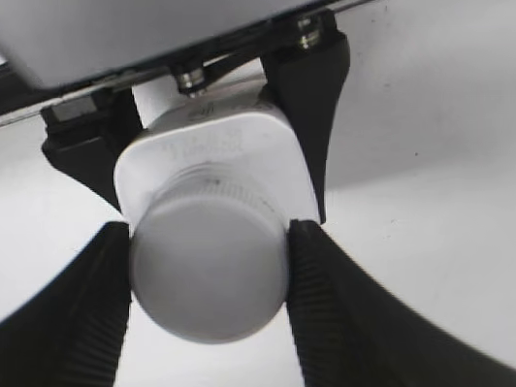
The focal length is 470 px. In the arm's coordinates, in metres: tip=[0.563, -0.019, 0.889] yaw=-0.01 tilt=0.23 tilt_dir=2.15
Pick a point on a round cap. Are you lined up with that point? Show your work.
Round cap: pixel (209, 274)
Where the gripper would land: (211, 257)
Gap right in the image ≈ 0.000 m
Gap up in the image ≈ 0.001 m
Image right, in the arm's axes = (cos(yaw), sin(yaw)) = (cos(-0.01), sin(-0.01)) = (1.000, -0.010)
Image up, in the arm's axes = (-sin(yaw), cos(yaw)) = (0.010, 1.000)
Move = gap right × image right + gap up × image up = 0.000 × (1.000, -0.010) + 0.001 × (0.010, 1.000) = (0.000, 0.001) m
New position = tip + move = (0.563, -0.019) + (0.000, 0.001) = (0.563, -0.018) m
Distance to move = √(0.000² + 0.001²) = 0.001 m
Lined up (within 0.02 m)? 0.001 < 0.02, so yes
